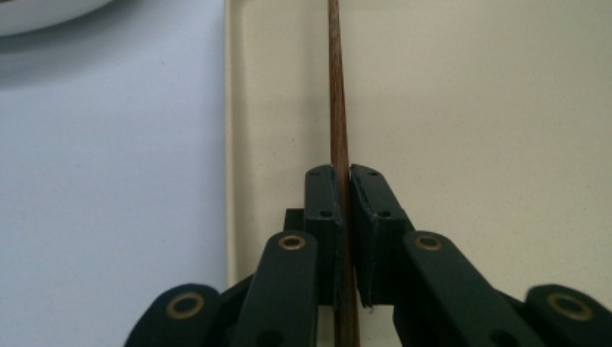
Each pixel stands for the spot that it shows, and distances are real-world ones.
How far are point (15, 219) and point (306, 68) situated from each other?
0.128 metres

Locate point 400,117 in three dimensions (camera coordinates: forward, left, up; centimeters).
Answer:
(14.2, -4.2, 2.5)

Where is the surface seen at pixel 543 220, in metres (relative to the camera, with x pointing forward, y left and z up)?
(0.119, -0.090, -0.018)

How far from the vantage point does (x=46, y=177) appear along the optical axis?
0.388 ft

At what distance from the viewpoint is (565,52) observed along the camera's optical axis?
17.6 cm

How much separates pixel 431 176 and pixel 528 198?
1.53 inches

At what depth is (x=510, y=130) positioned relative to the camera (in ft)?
0.469

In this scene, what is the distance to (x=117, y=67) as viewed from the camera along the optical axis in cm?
15.1

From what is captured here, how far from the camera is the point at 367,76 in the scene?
0.508 ft

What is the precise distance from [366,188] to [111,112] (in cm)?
11.6

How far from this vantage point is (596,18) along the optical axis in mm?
196

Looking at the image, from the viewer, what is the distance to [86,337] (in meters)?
0.092

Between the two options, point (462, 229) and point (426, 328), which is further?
point (462, 229)

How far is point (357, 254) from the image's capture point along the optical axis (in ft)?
0.275

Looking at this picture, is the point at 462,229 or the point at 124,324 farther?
the point at 462,229

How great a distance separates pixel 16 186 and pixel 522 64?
0.771ft

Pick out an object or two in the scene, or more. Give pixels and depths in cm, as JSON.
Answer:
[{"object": "chopstick", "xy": [338, 108], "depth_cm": 13.1}, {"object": "tray", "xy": [474, 108], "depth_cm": 14.9}]
